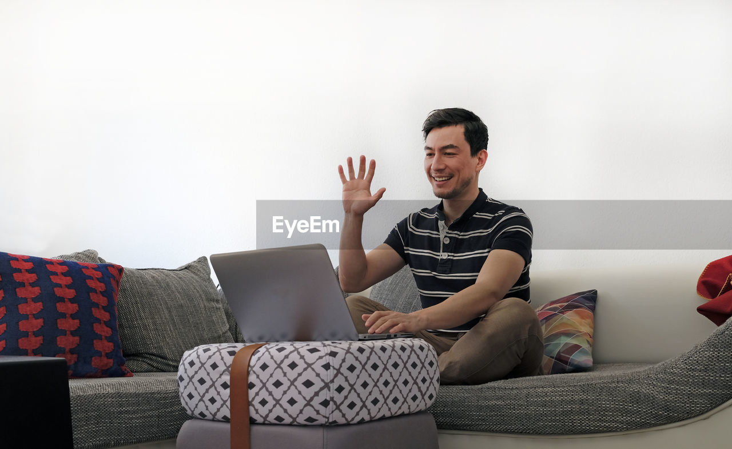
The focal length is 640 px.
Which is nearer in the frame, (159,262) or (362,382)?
(362,382)

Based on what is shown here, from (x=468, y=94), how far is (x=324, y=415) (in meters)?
1.77

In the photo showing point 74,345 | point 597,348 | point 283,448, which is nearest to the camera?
point 283,448

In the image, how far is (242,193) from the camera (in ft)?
9.09

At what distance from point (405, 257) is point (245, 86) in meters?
1.19

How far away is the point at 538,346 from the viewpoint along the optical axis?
1.66 meters

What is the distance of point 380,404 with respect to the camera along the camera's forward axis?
1.23 m

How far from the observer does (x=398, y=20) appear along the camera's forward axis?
271cm

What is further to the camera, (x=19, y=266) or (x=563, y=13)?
(x=563, y=13)

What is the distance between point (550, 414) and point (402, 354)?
0.38 meters

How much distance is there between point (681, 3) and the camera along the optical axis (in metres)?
2.42

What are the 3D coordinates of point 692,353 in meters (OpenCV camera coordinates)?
(0.67, 0.27, 1.33)

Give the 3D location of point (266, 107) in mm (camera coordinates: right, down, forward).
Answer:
(-433, -509, 2789)

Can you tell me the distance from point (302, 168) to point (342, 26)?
632mm

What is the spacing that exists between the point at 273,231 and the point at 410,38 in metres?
1.00

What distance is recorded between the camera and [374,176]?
2672 millimetres

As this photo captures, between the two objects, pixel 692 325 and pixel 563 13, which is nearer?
pixel 692 325

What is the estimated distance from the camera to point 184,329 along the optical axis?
6.84 ft

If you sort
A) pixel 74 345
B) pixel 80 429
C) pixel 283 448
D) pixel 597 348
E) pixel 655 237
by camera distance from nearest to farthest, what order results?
pixel 283 448
pixel 80 429
pixel 74 345
pixel 597 348
pixel 655 237

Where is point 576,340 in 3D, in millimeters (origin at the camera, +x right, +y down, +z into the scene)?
(627, 345, 1911)

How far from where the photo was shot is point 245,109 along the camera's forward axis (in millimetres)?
2799

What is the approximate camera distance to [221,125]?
2.80 m

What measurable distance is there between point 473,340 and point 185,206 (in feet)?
5.36
